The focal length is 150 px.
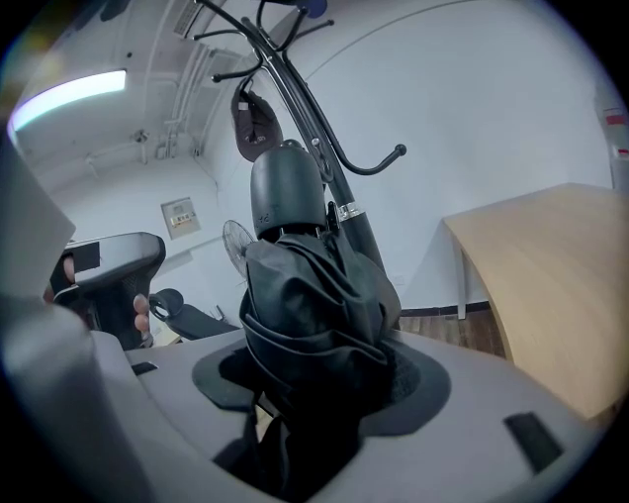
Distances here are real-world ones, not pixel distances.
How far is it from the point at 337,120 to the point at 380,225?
825 millimetres

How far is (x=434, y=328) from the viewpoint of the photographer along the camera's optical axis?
2.844 feet

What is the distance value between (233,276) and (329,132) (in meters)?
2.477

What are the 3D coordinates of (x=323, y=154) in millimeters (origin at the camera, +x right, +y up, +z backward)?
(14, 149, -208)

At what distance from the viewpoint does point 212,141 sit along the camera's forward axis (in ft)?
5.993

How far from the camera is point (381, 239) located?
1.051 meters

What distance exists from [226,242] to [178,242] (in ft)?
2.645

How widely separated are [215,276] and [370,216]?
2254mm

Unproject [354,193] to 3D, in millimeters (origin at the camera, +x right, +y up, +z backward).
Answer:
(292, 424, -1034)

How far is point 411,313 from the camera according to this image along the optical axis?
109.1 centimetres

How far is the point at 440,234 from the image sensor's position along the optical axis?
0.790 metres

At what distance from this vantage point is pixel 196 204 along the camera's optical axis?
197.4 cm

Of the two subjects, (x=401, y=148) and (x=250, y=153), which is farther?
(x=250, y=153)

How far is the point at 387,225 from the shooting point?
987 millimetres

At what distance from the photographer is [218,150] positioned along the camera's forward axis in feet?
6.034

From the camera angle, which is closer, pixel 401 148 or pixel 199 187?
pixel 401 148

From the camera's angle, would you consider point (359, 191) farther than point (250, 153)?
Yes

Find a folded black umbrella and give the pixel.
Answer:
(313, 304)
